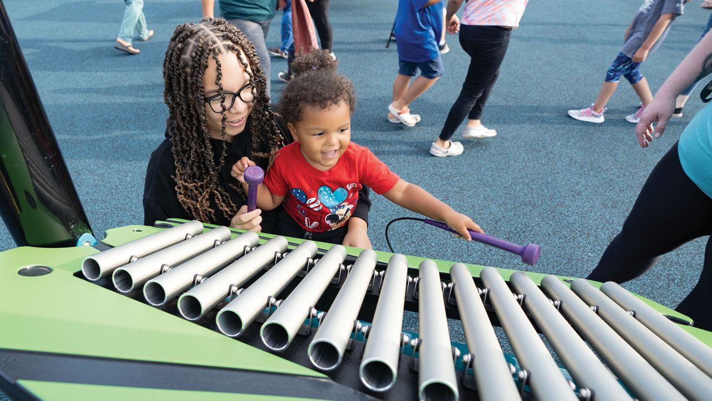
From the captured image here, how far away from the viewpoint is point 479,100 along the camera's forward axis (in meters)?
2.86

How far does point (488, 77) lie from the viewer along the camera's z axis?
2.51 meters

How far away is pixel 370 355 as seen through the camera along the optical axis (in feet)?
1.83

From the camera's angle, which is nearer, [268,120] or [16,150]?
[16,150]

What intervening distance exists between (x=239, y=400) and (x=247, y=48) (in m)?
0.93

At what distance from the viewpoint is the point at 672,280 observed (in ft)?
6.14

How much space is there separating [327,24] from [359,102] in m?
0.66

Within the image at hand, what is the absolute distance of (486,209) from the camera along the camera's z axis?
231 centimetres

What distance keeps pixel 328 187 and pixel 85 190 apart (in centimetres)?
169

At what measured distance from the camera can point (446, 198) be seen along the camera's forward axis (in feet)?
7.89

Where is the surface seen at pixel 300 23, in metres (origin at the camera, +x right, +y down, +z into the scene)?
(-0.33, -1.06, 2.55)

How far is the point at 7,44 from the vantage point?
34.3 inches

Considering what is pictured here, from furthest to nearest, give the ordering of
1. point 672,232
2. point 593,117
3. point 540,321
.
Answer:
point 593,117
point 672,232
point 540,321

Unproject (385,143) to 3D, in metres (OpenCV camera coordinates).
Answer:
(0.21, -0.39, 2.95)

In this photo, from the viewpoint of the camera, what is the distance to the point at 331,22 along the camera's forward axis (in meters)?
5.66

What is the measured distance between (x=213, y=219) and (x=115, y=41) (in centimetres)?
440

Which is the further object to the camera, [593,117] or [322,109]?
[593,117]

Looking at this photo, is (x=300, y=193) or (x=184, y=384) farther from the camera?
(x=300, y=193)

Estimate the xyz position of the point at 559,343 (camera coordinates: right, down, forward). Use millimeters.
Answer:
(323, 227, 673)

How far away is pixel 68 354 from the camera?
0.57 m

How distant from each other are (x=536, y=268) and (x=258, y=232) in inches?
53.0

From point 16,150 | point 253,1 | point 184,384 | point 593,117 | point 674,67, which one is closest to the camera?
point 184,384

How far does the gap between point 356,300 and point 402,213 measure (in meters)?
1.59
